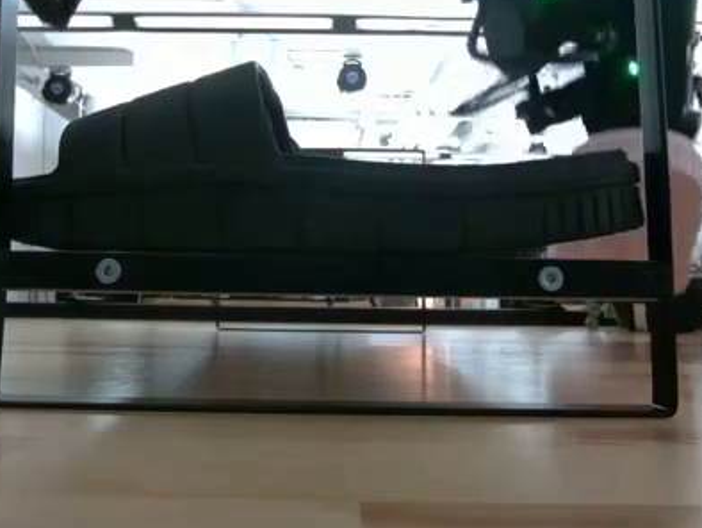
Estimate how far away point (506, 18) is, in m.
0.35
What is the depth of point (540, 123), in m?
0.42
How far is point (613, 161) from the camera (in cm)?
35.4
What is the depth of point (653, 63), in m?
0.37
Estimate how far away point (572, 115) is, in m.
0.42
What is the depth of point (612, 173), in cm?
35.6
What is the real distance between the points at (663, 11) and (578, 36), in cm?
5.3
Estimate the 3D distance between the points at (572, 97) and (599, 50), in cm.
3.4
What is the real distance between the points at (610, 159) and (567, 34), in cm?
8.0
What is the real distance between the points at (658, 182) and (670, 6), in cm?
11.0
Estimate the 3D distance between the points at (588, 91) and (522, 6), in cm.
9.9
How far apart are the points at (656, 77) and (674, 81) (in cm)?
1.2
